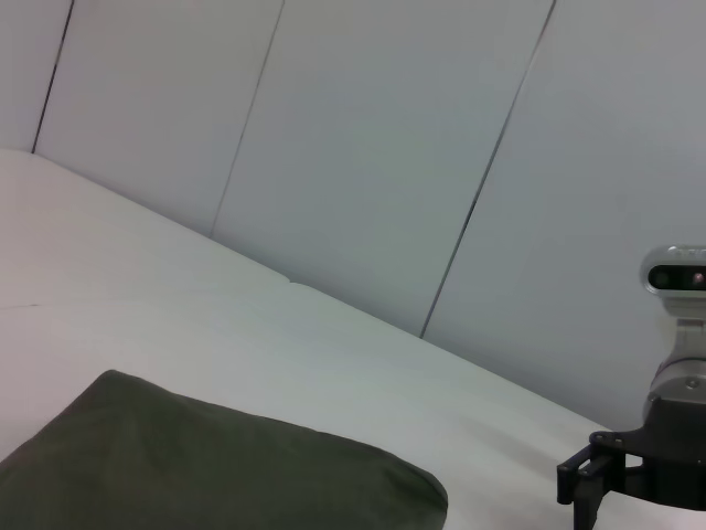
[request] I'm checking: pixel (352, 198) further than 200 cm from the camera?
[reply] No
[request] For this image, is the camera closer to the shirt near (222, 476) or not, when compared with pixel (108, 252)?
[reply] Yes
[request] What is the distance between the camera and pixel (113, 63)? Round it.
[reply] 113 cm
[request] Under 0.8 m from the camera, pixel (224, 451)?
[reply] Yes
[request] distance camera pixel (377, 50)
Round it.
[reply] 95 cm
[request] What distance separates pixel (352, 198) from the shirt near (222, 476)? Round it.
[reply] 68 cm
